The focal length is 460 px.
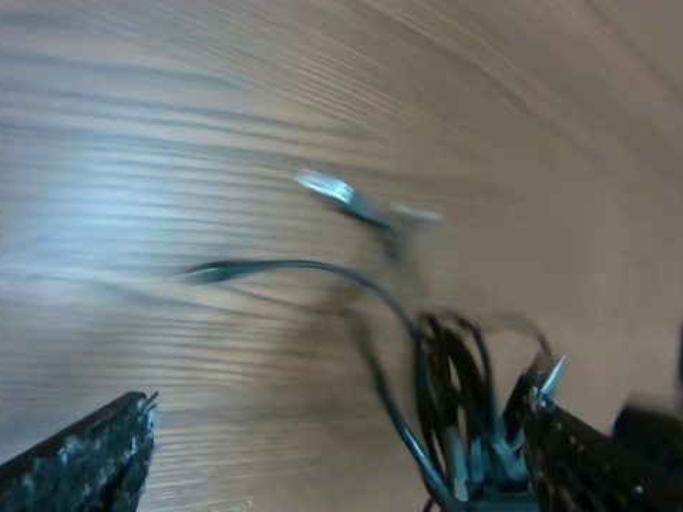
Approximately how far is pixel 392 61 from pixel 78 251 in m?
0.252

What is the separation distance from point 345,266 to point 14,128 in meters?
0.202

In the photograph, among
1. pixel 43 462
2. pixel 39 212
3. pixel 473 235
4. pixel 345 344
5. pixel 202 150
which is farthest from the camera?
pixel 473 235

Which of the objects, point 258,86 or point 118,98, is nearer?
point 118,98

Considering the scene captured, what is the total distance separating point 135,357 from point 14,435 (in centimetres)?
6.1

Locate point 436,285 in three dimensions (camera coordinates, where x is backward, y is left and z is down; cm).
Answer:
(-38.2, -7.8, 2.4)

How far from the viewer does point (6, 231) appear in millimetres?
210

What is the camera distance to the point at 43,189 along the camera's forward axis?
0.717 feet

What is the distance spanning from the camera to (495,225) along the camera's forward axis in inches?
16.89

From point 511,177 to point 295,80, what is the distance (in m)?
0.244

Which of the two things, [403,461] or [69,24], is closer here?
[69,24]

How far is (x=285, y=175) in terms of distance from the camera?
11.65 inches

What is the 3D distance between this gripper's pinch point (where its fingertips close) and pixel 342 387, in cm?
23.9

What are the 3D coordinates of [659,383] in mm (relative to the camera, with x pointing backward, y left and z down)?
(-680, -476, 191)

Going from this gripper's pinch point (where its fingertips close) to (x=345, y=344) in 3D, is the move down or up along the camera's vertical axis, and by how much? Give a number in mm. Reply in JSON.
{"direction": "down", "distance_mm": 29}

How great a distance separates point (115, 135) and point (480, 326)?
12.91 inches

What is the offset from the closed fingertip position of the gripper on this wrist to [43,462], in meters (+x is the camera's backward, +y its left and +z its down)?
(0.031, 0.041, -0.005)

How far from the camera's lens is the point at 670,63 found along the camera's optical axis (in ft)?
2.098

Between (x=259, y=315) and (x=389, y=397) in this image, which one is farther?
(x=389, y=397)

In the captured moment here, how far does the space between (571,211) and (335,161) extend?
327 mm

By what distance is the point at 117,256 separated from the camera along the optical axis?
0.782 ft

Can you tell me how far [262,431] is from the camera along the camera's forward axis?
0.290 meters

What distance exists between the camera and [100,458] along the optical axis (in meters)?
0.076

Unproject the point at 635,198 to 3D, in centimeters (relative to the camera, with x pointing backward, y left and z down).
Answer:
(-61.4, -39.5, -7.8)

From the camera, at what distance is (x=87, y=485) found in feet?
0.240

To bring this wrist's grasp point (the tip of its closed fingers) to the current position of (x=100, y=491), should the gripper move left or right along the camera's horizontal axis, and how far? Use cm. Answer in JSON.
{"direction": "left", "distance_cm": 4.1}

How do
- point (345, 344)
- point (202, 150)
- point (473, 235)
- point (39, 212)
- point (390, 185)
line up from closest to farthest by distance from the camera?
point (39, 212) < point (202, 150) < point (345, 344) < point (390, 185) < point (473, 235)
